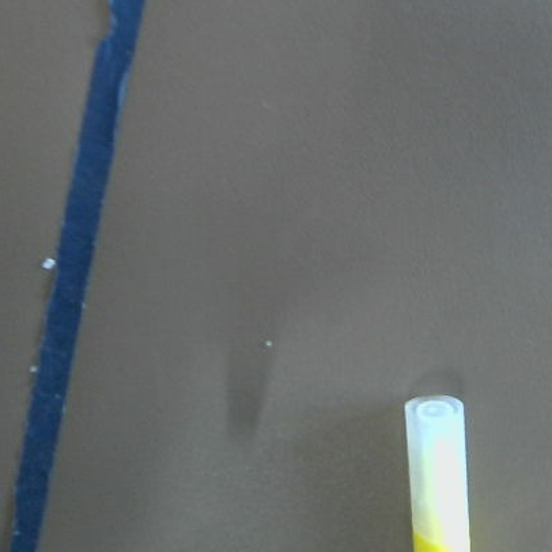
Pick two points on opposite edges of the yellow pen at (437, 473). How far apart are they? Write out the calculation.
Real span ~ 1.6 cm
Edge pixels: (408, 475), (467, 472)
Span in pixels = sqrt((467 - 408)**2 + (475 - 472)**2) = 59 px
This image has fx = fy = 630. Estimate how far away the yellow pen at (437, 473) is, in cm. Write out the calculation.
Depth = focal length * real span / span in pixels = 630 * 1.6 / 59 = 17.1 cm
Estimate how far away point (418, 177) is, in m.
0.160
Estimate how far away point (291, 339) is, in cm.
16.8
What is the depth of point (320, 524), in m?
0.176
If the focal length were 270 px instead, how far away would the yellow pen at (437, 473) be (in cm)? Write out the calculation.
Depth = focal length * real span / span in pixels = 270 * 1.6 / 59 = 7.3 cm
